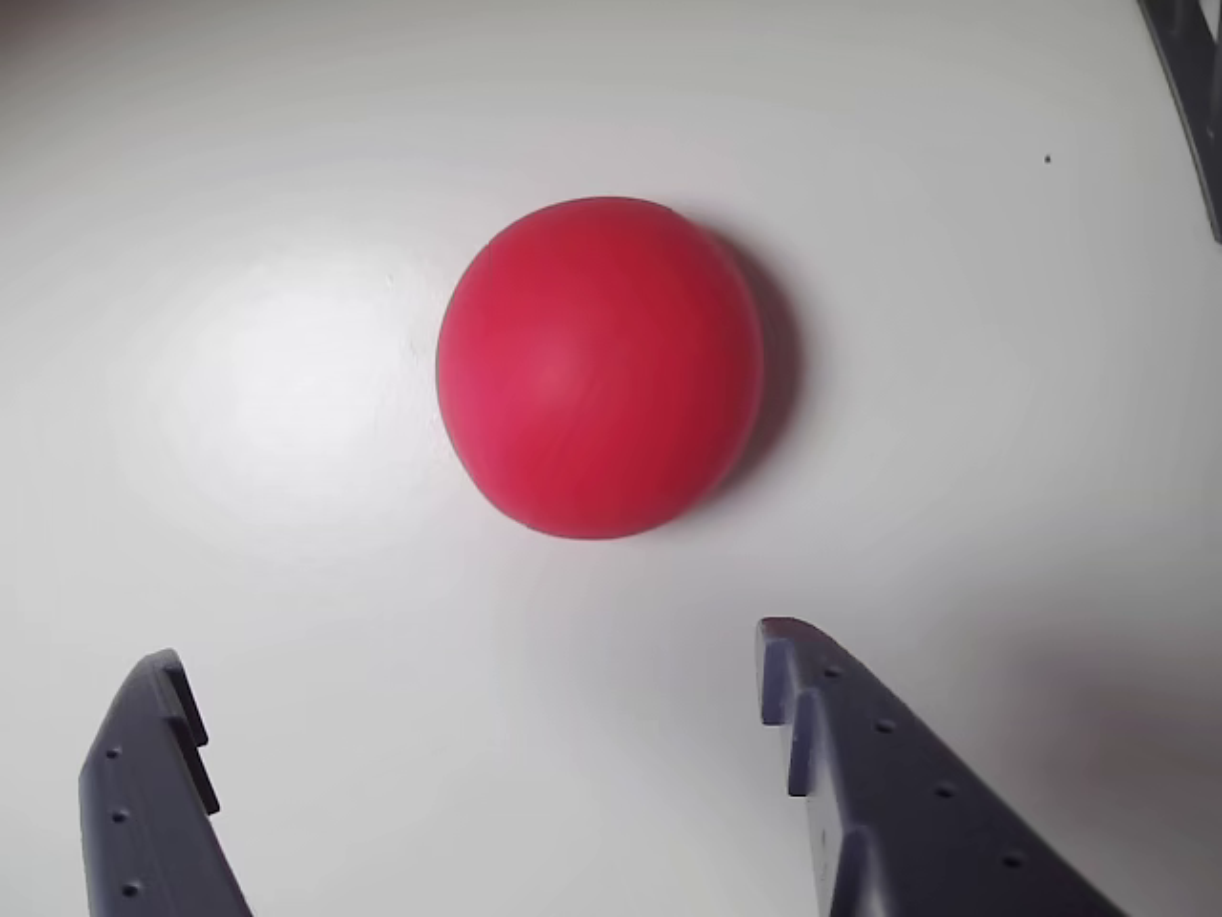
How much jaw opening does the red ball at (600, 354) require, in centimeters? 5.5 cm
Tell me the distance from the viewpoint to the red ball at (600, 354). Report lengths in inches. 6.3 in
